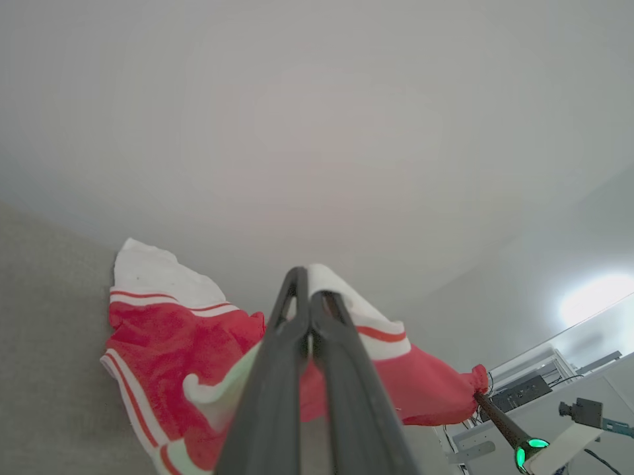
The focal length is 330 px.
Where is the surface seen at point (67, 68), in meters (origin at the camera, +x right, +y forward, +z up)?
(-0.255, 0.312, 0.173)

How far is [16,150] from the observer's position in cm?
34.8

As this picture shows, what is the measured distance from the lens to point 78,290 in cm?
26.5

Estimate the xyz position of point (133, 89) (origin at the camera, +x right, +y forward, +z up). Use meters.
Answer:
(-0.201, 0.340, 0.162)

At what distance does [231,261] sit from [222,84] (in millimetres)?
281

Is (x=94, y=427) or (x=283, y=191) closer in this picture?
(x=94, y=427)

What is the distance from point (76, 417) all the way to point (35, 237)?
0.513ft

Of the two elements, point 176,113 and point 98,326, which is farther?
point 176,113

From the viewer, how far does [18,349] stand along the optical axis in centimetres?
20.4

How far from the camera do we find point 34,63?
302mm

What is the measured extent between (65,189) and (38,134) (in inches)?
2.82

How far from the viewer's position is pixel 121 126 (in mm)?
362

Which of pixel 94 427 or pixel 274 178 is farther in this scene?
pixel 274 178

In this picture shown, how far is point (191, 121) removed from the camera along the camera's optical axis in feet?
1.24

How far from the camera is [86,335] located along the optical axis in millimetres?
246

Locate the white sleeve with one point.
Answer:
(152, 270)

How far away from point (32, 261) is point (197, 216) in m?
0.23

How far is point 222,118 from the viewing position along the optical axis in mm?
383
